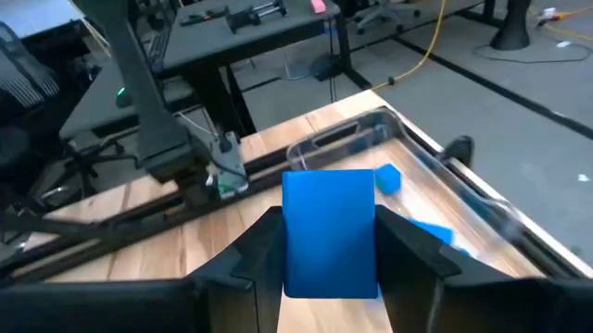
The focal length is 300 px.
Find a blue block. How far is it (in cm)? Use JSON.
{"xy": [330, 230], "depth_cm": 9.4}
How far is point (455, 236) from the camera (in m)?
0.386
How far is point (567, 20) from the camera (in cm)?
245.6
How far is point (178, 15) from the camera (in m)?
1.030
